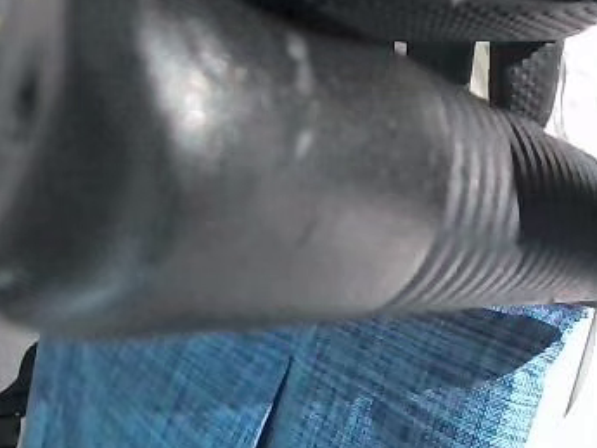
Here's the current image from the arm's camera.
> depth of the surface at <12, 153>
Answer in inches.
roughly 1.9 inches
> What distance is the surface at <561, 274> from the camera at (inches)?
roughly 2.6 inches
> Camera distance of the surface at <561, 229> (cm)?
roughly 6.4 centimeters
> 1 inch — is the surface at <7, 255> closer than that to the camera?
no
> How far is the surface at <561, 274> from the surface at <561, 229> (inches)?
roughly 0.3 inches
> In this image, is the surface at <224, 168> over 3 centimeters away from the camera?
yes
